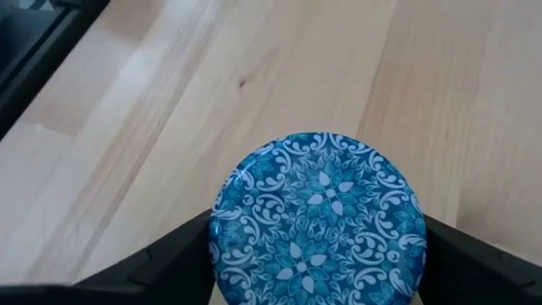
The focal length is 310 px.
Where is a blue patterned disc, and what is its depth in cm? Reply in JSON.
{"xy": [318, 226], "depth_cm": 8.7}
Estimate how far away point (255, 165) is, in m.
0.09
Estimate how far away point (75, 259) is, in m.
0.14
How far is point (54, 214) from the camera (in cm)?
14.9
